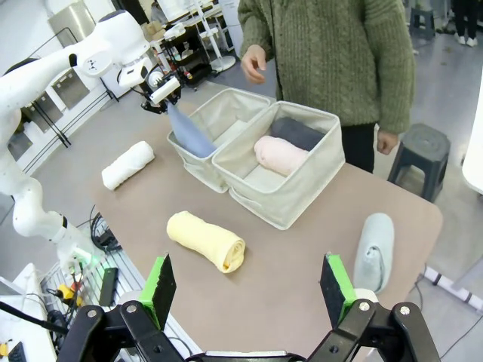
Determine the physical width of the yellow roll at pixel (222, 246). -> roughly 7.5 centimeters
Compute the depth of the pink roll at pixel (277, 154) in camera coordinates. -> roughly 70.1 centimeters
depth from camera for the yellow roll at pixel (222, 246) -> roughly 57.7 centimeters
